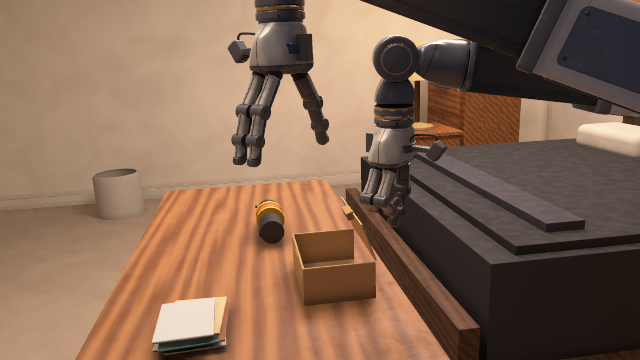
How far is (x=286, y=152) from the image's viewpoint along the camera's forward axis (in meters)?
4.611

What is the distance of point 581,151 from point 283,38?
107.83 inches

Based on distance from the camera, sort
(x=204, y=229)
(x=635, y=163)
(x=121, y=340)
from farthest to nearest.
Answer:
(x=635, y=163) → (x=204, y=229) → (x=121, y=340)

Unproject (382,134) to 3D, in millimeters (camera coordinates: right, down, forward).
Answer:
(90, -66, 722)

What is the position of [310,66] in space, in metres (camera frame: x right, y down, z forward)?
(-0.012, -0.142, 0.623)

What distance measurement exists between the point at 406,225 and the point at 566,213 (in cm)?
73.1

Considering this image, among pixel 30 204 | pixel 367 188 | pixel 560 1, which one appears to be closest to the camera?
pixel 560 1

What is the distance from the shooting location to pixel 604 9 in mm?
444

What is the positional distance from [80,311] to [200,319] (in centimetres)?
204.3

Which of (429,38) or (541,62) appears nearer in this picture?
(541,62)

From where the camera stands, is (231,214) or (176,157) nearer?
(231,214)

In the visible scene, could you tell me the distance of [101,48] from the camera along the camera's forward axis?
416.2 centimetres

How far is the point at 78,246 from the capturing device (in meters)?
3.402

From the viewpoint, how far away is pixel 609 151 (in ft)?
9.243

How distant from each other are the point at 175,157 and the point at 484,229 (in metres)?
3.328

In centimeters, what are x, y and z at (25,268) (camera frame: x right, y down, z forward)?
(-180.9, 54.4, 306.8)

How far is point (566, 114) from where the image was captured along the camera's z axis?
462.2 centimetres

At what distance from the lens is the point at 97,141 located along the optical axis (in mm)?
4332

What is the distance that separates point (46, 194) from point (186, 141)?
1.295 metres

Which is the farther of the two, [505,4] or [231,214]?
[231,214]

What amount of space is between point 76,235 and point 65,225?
1.022ft

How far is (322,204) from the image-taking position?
4.794 ft

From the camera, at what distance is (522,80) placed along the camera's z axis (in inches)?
26.75
